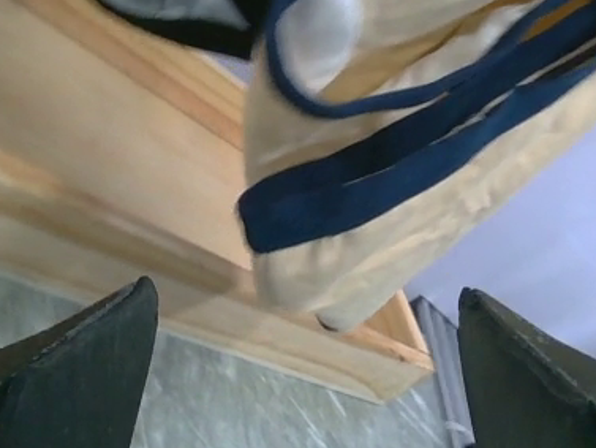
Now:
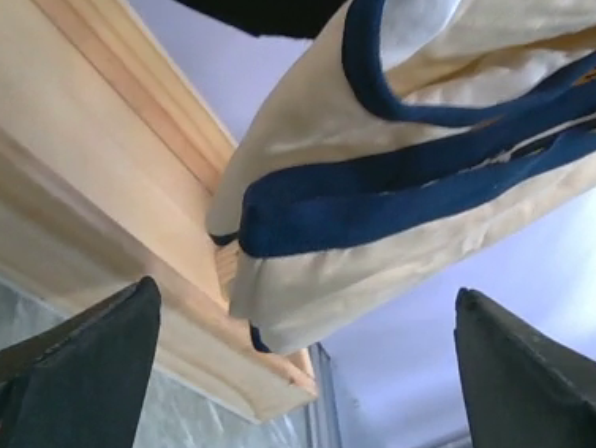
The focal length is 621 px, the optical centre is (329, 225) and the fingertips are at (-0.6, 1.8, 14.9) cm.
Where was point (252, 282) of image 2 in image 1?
[264, 276]
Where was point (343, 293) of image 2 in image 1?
[356, 272]
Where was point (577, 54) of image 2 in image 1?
[533, 4]
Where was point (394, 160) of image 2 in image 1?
[367, 146]
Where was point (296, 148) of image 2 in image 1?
[282, 154]
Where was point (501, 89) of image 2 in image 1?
[461, 57]
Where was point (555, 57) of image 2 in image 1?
[510, 13]
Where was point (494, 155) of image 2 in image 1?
[463, 121]
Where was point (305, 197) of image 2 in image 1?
[280, 197]
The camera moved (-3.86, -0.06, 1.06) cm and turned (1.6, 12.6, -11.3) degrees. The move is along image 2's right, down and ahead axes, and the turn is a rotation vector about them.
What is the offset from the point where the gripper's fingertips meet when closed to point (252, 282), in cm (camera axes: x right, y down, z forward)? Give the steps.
Match in image 1: (264, 276)
Lens distortion: small
Corrected for the turn = (264, 276) rotated by (-1.6, -12.6, 11.3) degrees = (110, 268)
Disparity in x = 110 - 252 = -142 px
Pixels from centre = 110 - 329 = -219 px
Depth = (focal length * move right - pixels from centre * move ahead) / disparity = (621 * (-3.86) - (-219) * 1.06) / (-142) = (-2397.06 - (-232.14)) / (-142) = -2164.92 / (-142) = 15.2 cm
Right of the camera = (x - centre x) * depth / focal length = (252 - 329) * 15.2 / 621 = -1.9 cm
Down from the camera = (y - centre y) * depth / focal length = (282 - 225) * 15.2 / 621 = 1.4 cm
Offset = (right, down, depth) - fingertips = (-1.9, 1.4, 15.2) - (-0.6, 1.8, 14.9) = (-1.3, -0.4, 0.3) cm
Between the fingers? yes
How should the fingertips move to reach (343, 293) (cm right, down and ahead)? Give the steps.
Match in image 1: (356, 272)
Lens distortion: small
Corrected for the turn = (356, 272) rotated by (-1.6, -12.6, 11.3) degrees = (207, 281)
Disparity in x = 207 - 343 = -136 px
Pixels from centre = 207 - 329 = -122 px
Depth = (focal length * move right - pixels from centre * move ahead) / disparity = (621 * (-3.86) - (-122) * 1.06) / (-136) = (-2397.06 - (-129.32)) / (-136) = -2267.74 / (-136) = 16.7 cm
Right of the camera = (x - centre x) * depth / focal length = (343 - 329) * 16.7 / 621 = 0.4 cm
Down from the camera = (y - centre y) * depth / focal length = (293 - 225) * 16.7 / 621 = 1.8 cm
Offset = (right, down, depth) - fingertips = (0.4, 1.8, 16.7) - (-0.6, 1.8, 14.9) = (1.0, 0.0, 1.8) cm
Between the fingers? maybe
